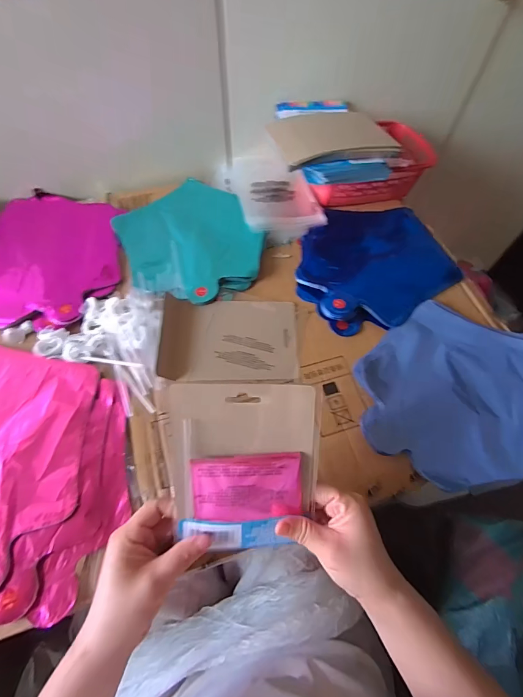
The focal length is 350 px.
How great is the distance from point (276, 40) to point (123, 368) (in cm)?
51.7

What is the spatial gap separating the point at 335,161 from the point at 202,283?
0.862 feet

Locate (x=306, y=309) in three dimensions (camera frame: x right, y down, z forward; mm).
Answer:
(63, -53, 475)

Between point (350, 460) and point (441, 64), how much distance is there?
672 millimetres

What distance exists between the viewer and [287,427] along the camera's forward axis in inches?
11.10

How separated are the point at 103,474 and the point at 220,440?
0.17 metres

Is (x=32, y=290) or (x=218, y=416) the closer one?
(x=218, y=416)

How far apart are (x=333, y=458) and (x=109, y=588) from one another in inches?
9.29

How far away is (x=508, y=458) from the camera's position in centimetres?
39.1

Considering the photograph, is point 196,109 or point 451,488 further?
point 196,109

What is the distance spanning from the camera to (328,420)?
1.336ft

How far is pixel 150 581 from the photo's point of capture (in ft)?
0.90

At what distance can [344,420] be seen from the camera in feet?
1.35

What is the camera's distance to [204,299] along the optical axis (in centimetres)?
46.7

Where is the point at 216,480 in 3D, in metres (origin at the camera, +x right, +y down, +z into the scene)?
(-0.035, 0.108, 0.287)

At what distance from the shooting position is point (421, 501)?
74.5 centimetres

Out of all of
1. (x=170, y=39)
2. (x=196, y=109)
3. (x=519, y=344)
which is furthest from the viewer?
(x=196, y=109)

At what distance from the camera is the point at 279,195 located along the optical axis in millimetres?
594

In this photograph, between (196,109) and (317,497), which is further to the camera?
(196,109)

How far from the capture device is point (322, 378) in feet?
1.42

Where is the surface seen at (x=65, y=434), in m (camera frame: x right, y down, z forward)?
(-0.209, 0.092, 0.383)

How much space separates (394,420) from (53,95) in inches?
25.49

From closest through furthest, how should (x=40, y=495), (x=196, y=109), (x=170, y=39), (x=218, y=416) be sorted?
(x=218, y=416), (x=40, y=495), (x=170, y=39), (x=196, y=109)
